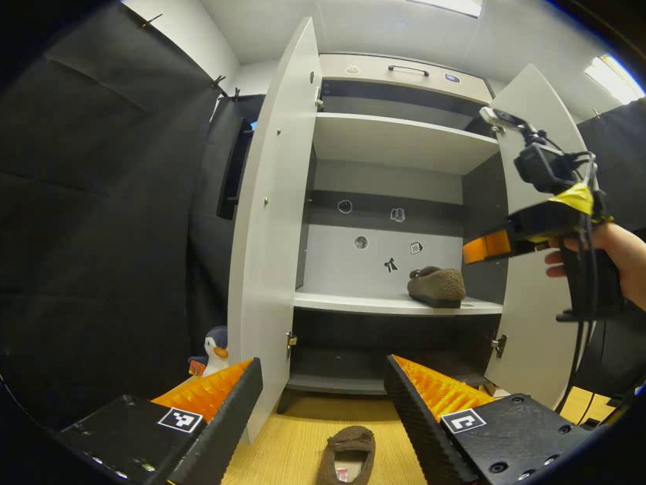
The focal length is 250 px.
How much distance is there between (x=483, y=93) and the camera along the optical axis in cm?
46.6

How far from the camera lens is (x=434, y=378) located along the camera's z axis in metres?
0.099

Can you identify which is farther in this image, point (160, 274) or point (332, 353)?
point (160, 274)

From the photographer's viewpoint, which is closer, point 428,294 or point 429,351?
point 428,294

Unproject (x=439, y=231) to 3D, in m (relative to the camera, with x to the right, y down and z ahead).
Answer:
(0.358, -0.040, 0.711)

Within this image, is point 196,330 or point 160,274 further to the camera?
point 196,330

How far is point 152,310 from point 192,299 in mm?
174

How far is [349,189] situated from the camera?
28.94 inches

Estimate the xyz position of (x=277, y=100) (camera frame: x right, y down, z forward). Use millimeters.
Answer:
(-50, -174, 224)

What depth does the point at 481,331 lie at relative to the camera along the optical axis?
474mm

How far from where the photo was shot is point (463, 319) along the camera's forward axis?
583mm

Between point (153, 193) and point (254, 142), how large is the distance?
2.099ft

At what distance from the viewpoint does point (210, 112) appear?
848 mm

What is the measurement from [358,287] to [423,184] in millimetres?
417

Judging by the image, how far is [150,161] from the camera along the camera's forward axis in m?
0.611

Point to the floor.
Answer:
(346, 474)

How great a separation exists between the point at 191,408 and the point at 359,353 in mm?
570

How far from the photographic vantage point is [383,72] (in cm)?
50.1
